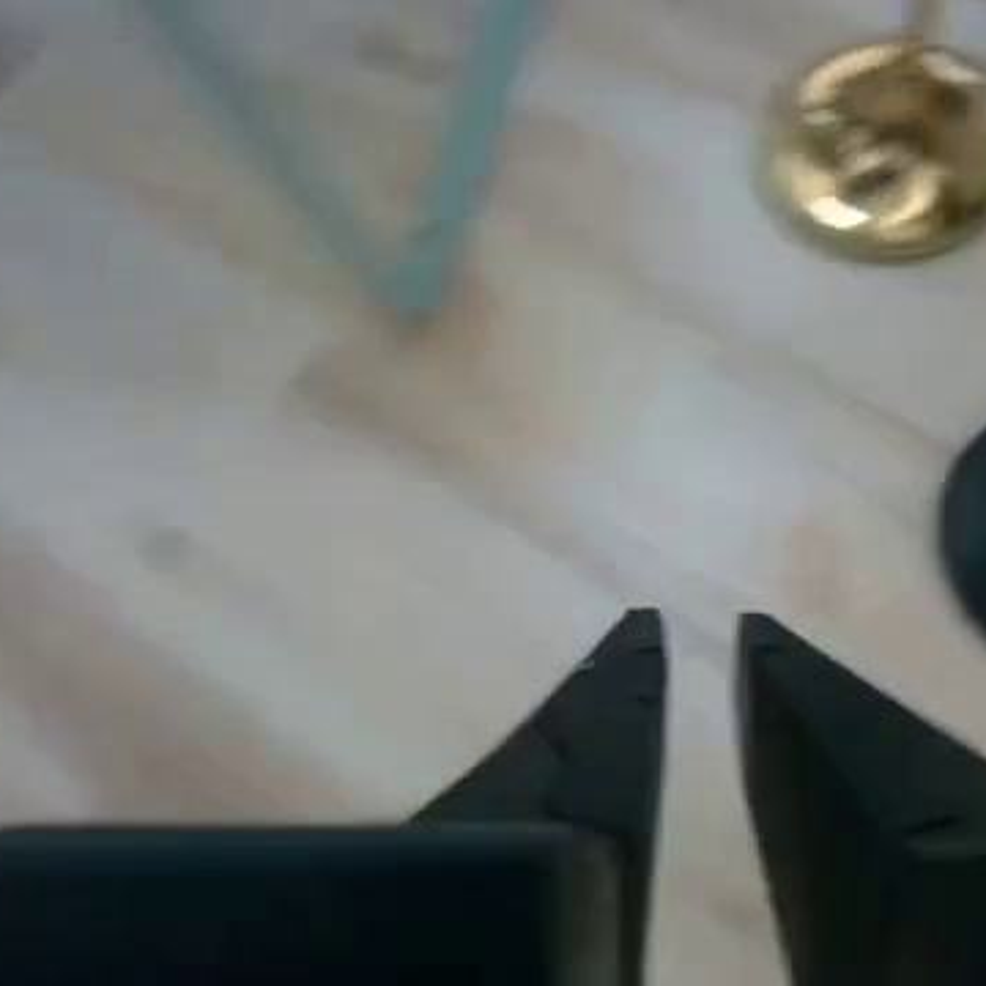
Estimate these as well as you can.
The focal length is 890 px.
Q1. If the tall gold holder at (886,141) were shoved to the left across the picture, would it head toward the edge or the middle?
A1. the middle

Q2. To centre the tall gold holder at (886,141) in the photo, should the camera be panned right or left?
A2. right

